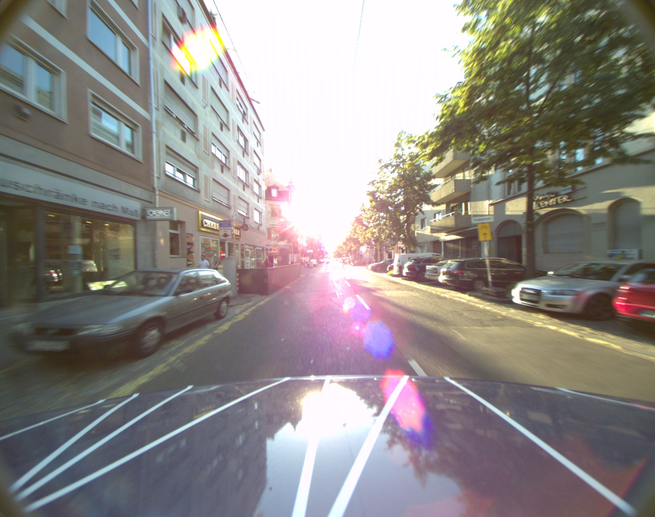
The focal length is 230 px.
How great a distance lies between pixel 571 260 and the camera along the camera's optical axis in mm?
11732

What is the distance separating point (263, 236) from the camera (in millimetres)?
24964

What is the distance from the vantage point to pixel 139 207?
8594mm

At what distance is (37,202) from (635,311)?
41.7 ft

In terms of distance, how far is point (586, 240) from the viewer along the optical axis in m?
11.0

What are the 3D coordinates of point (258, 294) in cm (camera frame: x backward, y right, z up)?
(-1024, -311, -150)

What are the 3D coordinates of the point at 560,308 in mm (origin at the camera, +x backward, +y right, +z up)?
(-5424, 5469, -1115)

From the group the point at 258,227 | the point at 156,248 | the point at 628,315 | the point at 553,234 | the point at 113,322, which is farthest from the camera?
the point at 258,227

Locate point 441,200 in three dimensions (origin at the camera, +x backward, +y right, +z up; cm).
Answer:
(-2237, 1099, 585)

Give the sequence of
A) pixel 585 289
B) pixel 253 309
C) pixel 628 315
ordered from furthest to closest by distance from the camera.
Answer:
pixel 253 309, pixel 585 289, pixel 628 315

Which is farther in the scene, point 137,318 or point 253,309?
point 253,309

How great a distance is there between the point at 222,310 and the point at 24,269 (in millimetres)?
5193

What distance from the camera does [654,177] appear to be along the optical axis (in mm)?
8531

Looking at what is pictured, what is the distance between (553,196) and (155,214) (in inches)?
745

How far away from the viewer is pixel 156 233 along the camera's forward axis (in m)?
9.41

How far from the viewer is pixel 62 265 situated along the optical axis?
8456mm

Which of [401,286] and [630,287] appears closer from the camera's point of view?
[630,287]

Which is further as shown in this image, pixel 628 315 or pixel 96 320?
pixel 628 315

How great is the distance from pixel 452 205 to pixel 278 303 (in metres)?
20.6

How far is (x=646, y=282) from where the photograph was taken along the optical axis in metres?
4.21

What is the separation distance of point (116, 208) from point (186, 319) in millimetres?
5573

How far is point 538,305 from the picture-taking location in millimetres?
5750

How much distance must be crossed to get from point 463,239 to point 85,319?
23342 millimetres
